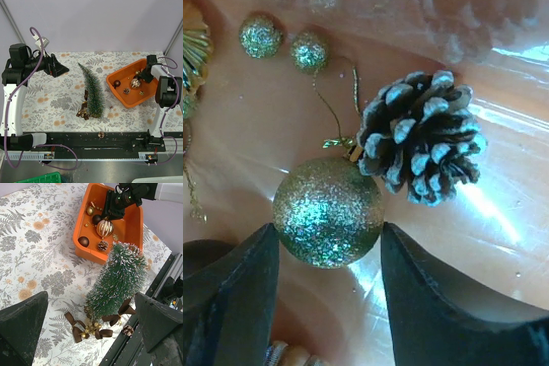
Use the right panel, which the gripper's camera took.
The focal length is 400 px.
Determine the physical width of the pine cone near <421, 137>. [m]
0.037 m
Please work out how wide the gold glitter ball near <328, 212> is. [m]
0.039 m
Give me the range from the camera to the pine cone near <421, 137>. [m]
0.115 m
